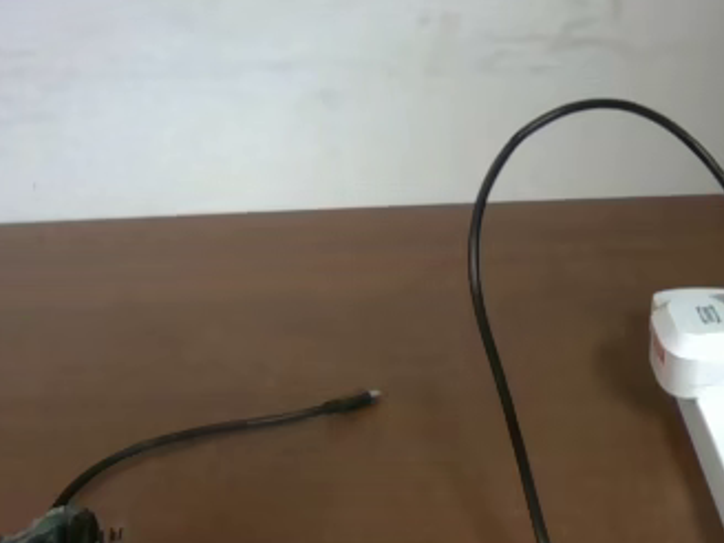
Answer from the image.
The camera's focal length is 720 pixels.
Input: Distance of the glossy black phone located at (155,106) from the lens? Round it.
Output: Not visible.
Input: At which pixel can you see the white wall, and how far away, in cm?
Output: (305,45), 58 cm
